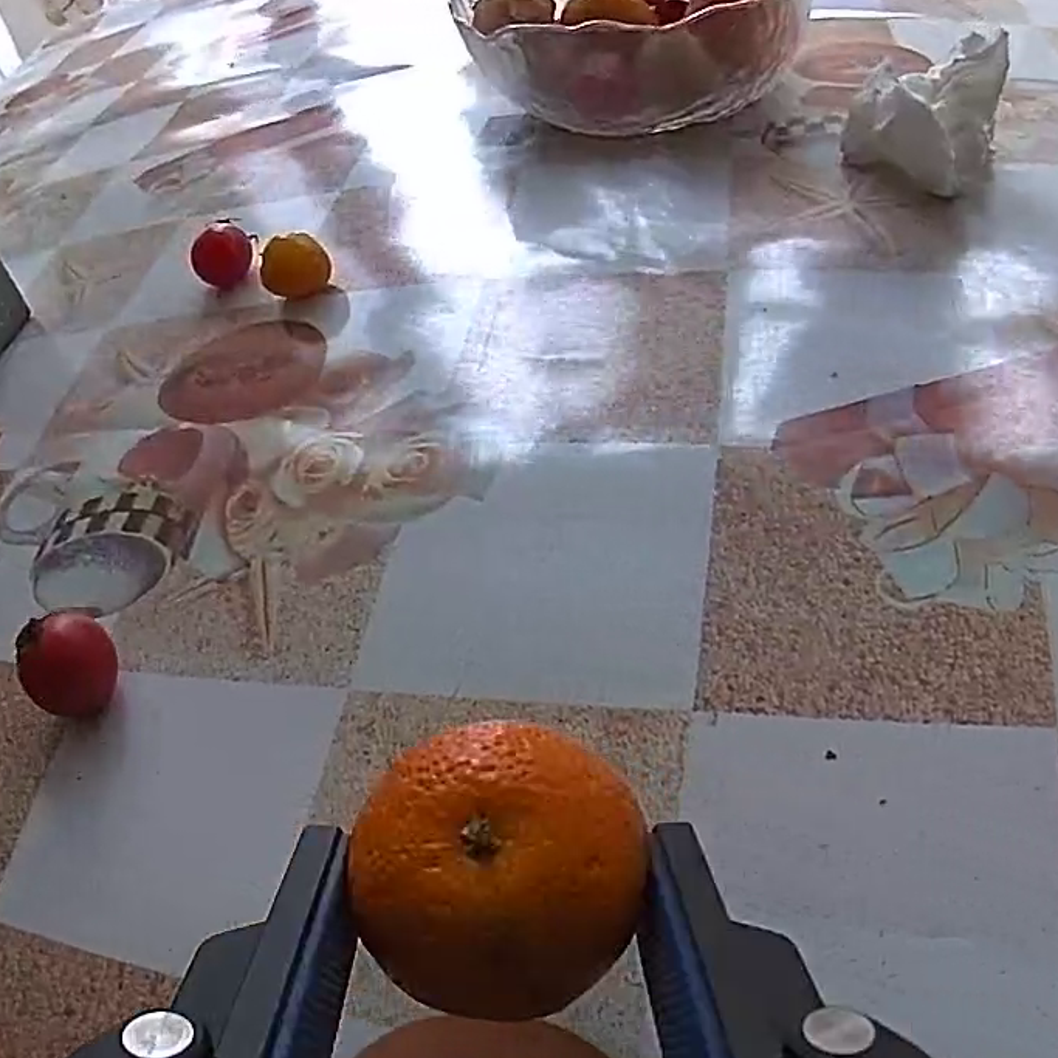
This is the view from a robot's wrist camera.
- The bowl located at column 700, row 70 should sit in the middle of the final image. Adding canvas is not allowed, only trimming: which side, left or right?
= left
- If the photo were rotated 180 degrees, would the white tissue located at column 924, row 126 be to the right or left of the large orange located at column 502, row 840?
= left
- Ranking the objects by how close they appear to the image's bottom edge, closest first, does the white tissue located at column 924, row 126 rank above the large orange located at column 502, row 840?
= no
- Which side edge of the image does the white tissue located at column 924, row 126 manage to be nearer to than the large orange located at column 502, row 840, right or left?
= right
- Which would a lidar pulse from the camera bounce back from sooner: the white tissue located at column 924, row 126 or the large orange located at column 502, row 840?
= the large orange
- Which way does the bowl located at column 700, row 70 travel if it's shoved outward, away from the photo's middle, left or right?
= right
